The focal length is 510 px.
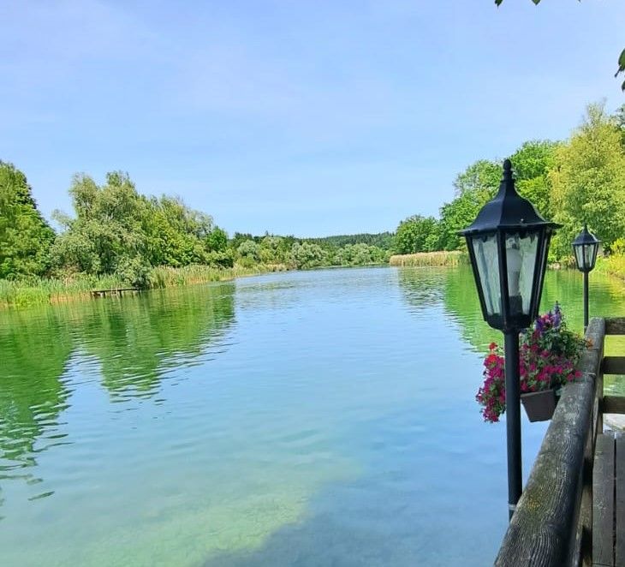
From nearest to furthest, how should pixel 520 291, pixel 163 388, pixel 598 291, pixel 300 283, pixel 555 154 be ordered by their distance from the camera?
pixel 520 291 < pixel 163 388 < pixel 598 291 < pixel 555 154 < pixel 300 283

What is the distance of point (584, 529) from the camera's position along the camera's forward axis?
5.76 feet

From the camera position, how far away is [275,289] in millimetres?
33969

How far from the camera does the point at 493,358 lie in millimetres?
2754

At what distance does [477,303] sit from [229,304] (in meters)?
11.4

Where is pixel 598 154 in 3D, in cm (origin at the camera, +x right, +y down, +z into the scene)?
(1440, -648, 2559)

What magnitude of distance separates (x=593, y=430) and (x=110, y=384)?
29.0ft

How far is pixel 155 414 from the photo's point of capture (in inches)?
290

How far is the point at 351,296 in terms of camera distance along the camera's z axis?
79.6 ft

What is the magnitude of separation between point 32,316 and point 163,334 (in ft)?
36.1

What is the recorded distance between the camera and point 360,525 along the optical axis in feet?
13.6

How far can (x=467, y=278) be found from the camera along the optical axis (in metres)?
30.3

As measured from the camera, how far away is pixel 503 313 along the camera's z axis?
162 centimetres

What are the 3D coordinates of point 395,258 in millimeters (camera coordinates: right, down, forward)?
(10320, -3123, 62938)

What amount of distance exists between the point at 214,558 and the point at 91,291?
107 feet

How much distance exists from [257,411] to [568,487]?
250 inches

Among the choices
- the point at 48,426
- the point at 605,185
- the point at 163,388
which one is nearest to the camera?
the point at 48,426

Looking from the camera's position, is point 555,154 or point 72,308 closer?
point 72,308

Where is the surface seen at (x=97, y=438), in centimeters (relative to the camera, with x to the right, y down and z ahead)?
(-279, 201, 659)

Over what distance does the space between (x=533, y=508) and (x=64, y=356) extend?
42.9 feet

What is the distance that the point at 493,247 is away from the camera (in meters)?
1.59

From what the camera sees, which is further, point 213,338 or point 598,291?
point 598,291

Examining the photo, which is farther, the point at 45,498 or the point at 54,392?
the point at 54,392
